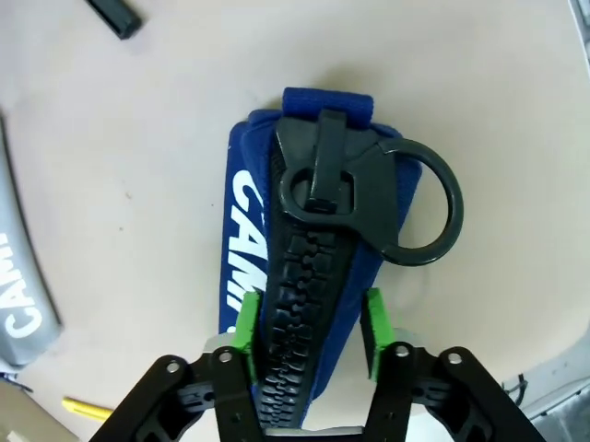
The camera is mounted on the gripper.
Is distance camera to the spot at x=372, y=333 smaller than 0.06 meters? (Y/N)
N
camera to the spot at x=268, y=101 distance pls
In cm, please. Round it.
16 centimeters
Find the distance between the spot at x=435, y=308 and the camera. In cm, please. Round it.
22 centimeters
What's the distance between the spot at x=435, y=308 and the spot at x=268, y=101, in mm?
172 millimeters
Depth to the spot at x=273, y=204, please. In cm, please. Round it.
10 centimeters
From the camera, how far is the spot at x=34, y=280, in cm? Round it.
21 centimeters
